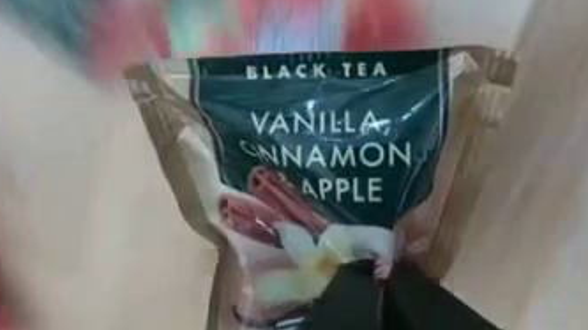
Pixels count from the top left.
Q: Depth reading at the tea sachet @ (322, 189) in centimetres? Digits only.
A: 9.9
Q: What's the camera depth reading for the surface at (359, 66) in centimetres? Digits only.
A: 9.4
Q: The surface at (263, 285) — depth in centimetres? Digits only.
A: 10.8
Q: What distance separates the surface at (426, 311) from the camera in centimetres? Digits only.
A: 8.0
Q: the depth at the surface at (546, 327) in centimetres? Digits only.
A: 13.5
Q: What's the z-distance of the surface at (435, 230) from the camera in centimetres? Digits only.
A: 10.0
Q: What's the distance to the surface at (341, 32) from the camera position in centimetres? Digits only.
A: 13.6
Q: How much distance separates the camera from the surface at (490, 255) in centimetres? Digits only.
A: 13.6
